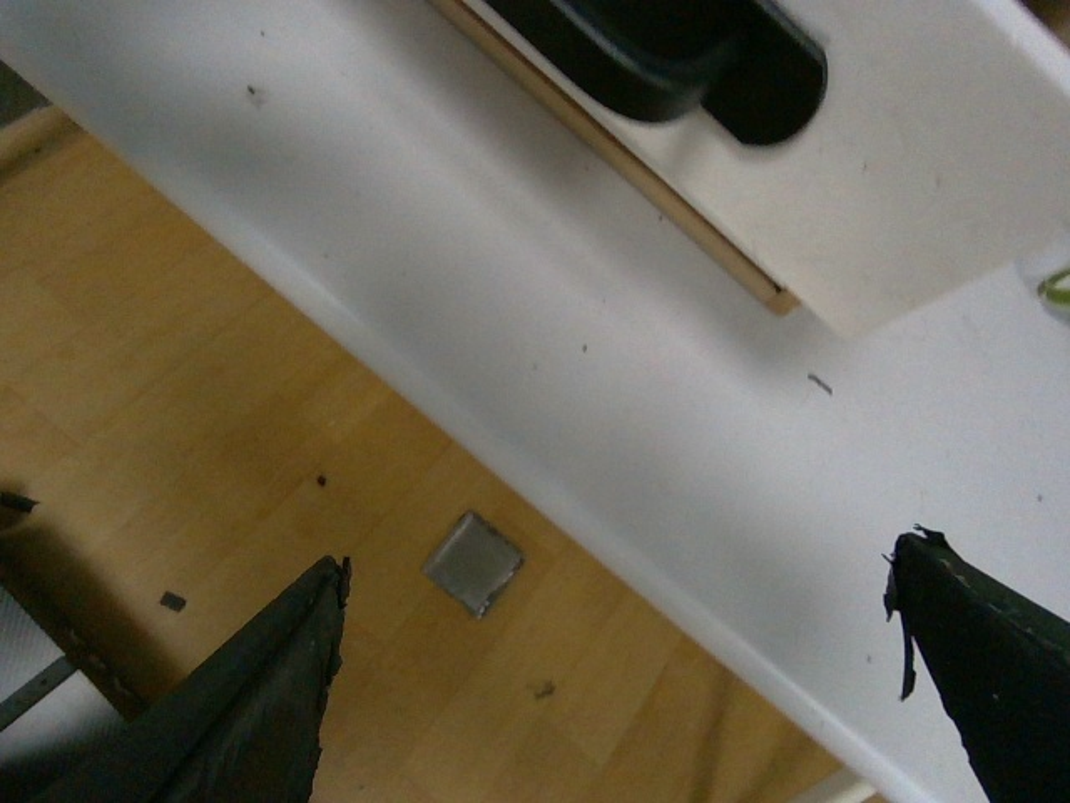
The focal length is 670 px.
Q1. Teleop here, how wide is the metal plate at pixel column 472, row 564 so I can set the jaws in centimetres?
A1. Approximately 12.2 cm

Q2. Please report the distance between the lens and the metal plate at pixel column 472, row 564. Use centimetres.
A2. Approximately 105.4 cm

